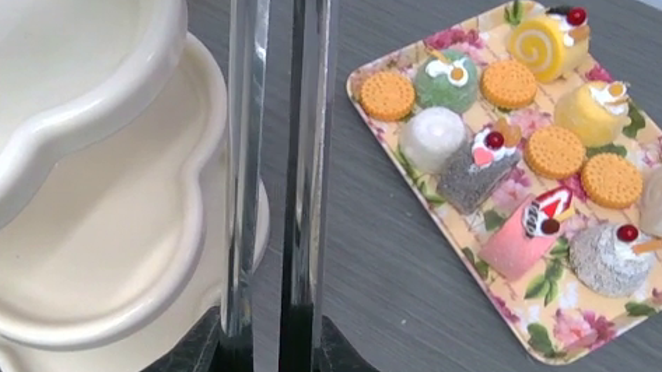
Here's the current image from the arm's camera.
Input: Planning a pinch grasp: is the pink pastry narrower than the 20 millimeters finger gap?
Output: no
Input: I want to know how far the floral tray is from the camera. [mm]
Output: about 409 millimeters
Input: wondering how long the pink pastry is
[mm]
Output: about 76 millimeters
